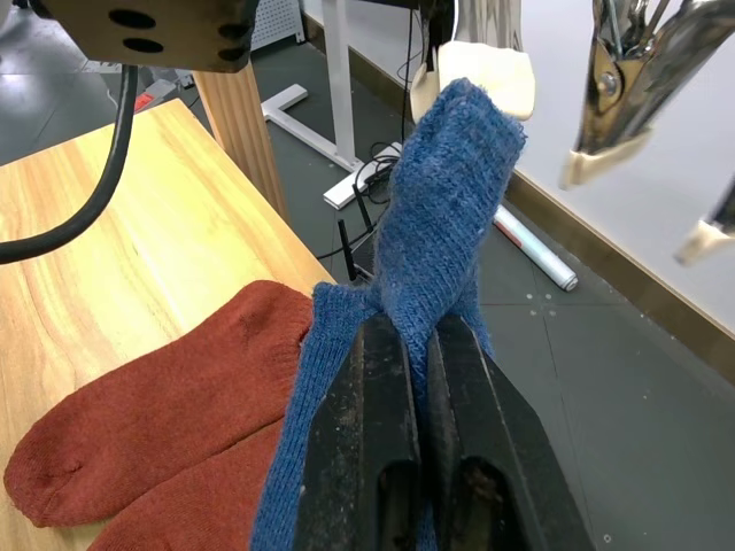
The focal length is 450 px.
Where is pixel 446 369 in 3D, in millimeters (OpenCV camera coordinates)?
(12, 15, 71)

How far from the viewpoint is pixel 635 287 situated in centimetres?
101.9

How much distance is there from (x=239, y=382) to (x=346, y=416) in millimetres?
223

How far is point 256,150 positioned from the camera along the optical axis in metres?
0.44

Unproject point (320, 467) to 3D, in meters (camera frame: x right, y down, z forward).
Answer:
(-0.006, 0.026, 0.059)

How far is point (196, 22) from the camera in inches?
3.54

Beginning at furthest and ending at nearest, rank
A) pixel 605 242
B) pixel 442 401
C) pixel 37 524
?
pixel 605 242, pixel 37 524, pixel 442 401

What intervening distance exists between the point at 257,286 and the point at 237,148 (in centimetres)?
17.6

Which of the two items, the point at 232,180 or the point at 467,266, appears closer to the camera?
the point at 467,266

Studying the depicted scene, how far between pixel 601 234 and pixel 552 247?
0.12 metres

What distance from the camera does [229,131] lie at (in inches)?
16.00

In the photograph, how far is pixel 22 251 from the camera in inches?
4.06

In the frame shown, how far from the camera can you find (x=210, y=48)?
98 millimetres

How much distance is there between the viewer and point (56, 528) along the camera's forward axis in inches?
9.18

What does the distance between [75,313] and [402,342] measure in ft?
1.01

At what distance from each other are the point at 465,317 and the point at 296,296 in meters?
0.22

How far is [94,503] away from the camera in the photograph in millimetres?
228

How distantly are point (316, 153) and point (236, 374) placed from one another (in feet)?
3.75

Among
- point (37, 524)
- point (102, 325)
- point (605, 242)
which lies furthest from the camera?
point (605, 242)

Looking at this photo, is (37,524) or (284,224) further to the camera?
(284,224)

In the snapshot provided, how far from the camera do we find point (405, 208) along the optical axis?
3.35 inches

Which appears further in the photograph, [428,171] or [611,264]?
[611,264]

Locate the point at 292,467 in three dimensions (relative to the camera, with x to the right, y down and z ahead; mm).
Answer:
(-18, 44, 103)
